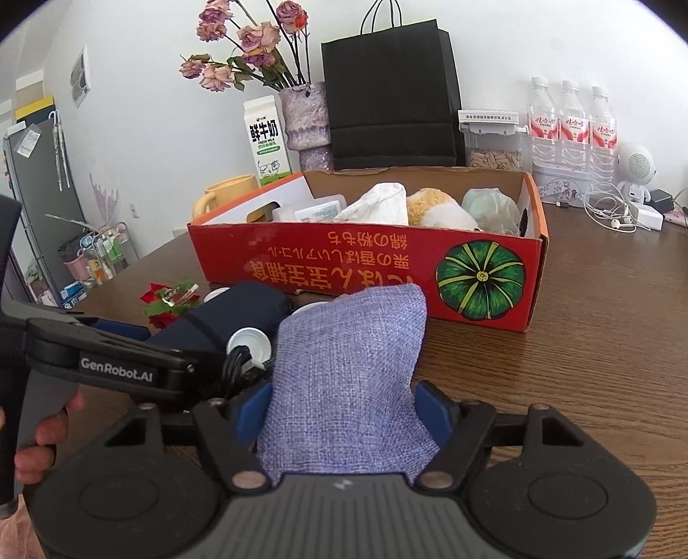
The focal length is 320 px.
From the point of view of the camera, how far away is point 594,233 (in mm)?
320

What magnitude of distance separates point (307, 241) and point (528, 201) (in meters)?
0.211

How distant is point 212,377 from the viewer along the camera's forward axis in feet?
0.532

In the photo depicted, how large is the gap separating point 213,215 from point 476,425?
343mm

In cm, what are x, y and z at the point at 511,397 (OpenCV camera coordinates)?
(9.5, 4.9, 15.9)

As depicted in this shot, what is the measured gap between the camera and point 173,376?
13.7 cm

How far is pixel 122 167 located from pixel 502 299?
5.957ft

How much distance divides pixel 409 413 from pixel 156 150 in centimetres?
142.8

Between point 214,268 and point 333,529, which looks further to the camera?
point 214,268

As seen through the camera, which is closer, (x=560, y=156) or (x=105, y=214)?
(x=560, y=156)

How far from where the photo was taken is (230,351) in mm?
183

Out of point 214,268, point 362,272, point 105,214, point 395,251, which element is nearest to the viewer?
point 395,251

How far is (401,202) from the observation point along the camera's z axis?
28.8 cm

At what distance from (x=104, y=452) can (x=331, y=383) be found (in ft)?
0.305

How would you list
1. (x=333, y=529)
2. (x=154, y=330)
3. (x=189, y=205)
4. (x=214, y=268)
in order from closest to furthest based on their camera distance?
(x=333, y=529) < (x=154, y=330) < (x=214, y=268) < (x=189, y=205)

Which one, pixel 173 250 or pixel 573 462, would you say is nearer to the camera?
pixel 573 462

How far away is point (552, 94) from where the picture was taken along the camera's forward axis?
0.393m

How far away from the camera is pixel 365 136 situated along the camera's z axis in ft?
1.833

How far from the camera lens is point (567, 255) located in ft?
0.919

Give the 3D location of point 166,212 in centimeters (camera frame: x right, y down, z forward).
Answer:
(-81.1, -44.7, 124.3)

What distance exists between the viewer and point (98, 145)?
1.283 m

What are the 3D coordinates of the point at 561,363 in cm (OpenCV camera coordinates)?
(13.9, 3.4, 16.9)

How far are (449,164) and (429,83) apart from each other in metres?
0.155
